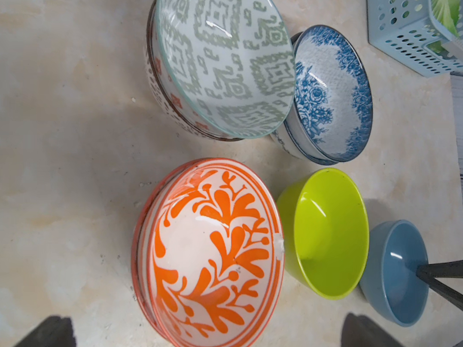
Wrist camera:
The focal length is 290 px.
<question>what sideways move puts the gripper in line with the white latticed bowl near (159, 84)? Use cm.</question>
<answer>2.3 cm to the left</answer>
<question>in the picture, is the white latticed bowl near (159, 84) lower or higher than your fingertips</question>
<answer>Higher</answer>
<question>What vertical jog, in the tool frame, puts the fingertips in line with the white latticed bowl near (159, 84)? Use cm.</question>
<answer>4.3 cm up</answer>
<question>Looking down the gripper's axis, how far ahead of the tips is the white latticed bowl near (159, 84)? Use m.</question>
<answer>About 0.121 m</answer>
